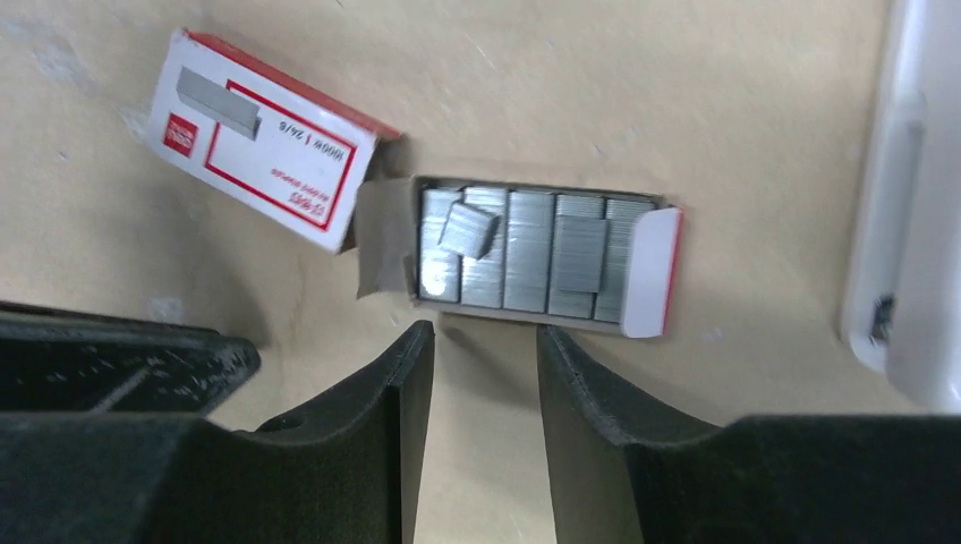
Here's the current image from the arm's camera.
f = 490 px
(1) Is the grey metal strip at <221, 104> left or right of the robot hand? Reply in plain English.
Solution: I'm going with left.
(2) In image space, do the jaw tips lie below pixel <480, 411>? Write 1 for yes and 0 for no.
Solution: 0.
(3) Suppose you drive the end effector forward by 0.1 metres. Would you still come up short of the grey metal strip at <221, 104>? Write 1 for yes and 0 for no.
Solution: 0
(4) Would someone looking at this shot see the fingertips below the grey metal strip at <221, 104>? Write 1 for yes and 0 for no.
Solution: 1.
